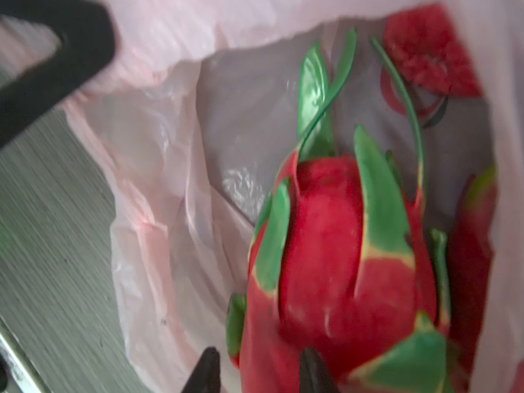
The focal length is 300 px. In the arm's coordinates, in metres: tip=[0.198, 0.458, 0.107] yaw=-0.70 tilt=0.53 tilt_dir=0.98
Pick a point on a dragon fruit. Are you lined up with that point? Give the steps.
Dragon fruit: pixel (345, 294)
Spot straight below the gripper: (271, 357)
Error right in the image ≈ 0.023 m
Error up in the image ≈ 0.019 m
Image right, in the arm's axes = (cos(yaw), sin(yaw)) = (cos(-0.70), sin(-0.70)) = (0.765, -0.644)
Image up, in the arm's axes = (-sin(yaw), cos(yaw)) = (0.644, 0.765)
Move = error right · image right + error up · image up = 0.023 · (0.765, -0.644) + 0.019 · (0.644, 0.765) = (0.030, 0.000) m
Goal = tip + move = (0.198, 0.458) + (0.030, 0.000) = (0.228, 0.458) m
Distance to move = √(0.030² + 0.000²) = 0.030 m
Lined up (within 0.02 m)? 0.030 ≥ 0.02, so no
